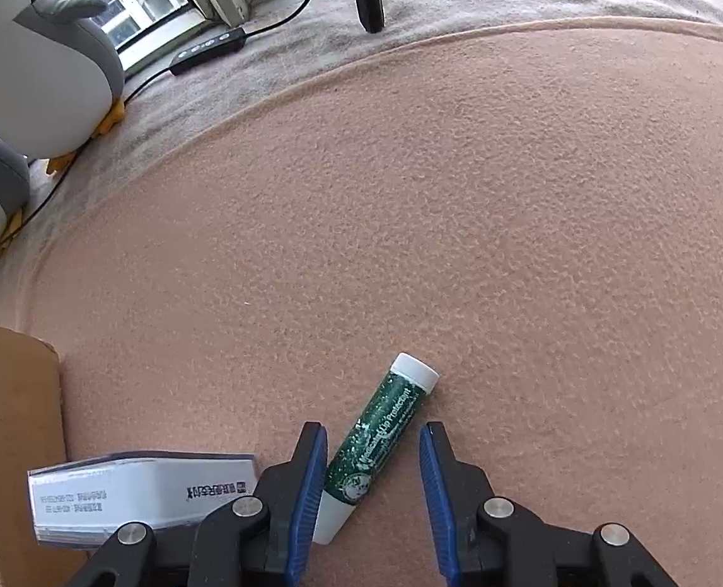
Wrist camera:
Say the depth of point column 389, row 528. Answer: The camera is 116 millimetres from point column 389, row 528.
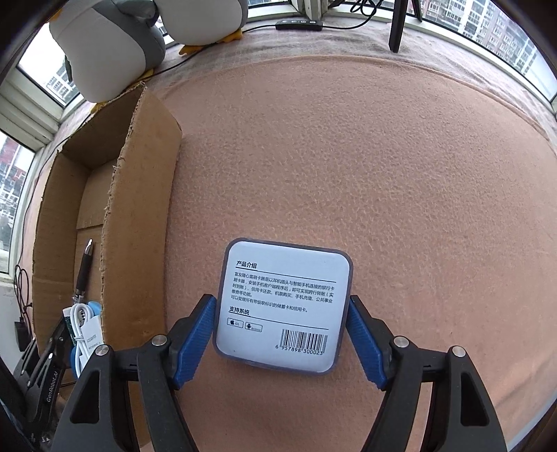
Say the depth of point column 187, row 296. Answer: The camera is 140 millimetres from point column 187, row 296.
